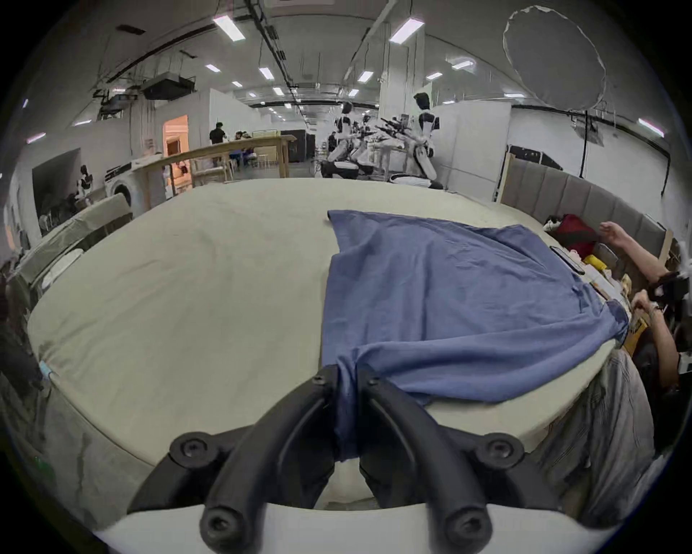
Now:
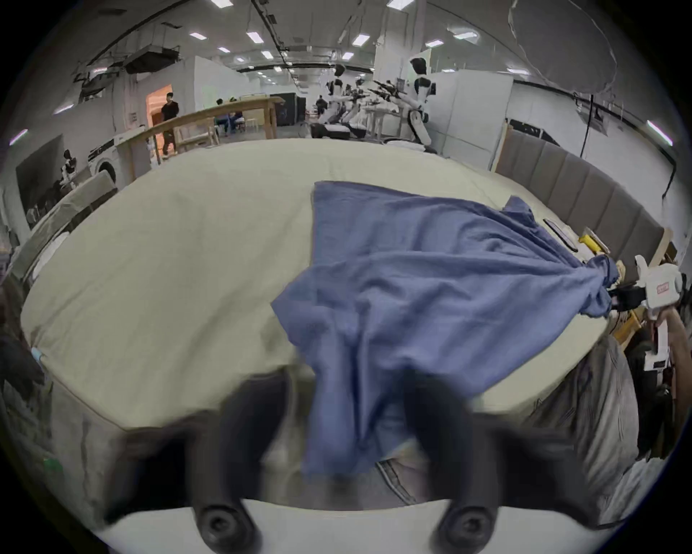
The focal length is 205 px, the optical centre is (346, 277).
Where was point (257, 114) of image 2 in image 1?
[270, 150]
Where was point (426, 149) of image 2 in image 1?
[432, 184]
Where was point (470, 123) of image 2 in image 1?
[473, 155]
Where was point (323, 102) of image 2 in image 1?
[333, 140]
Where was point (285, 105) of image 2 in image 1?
[295, 142]
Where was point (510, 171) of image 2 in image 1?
[514, 201]
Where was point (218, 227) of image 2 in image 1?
[241, 265]
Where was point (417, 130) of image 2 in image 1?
[422, 165]
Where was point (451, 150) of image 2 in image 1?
[457, 183]
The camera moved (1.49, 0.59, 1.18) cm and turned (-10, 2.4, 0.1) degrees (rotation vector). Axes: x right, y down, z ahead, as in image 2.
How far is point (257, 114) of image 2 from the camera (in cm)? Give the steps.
Match in image 1: (270, 150)
Lens distortion: too large to triangulate
Depth by eye: about 513.9 cm
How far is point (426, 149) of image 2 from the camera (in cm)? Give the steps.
Match in image 1: (432, 184)
Lens distortion: too large to triangulate
Depth by eye: about 211.1 cm
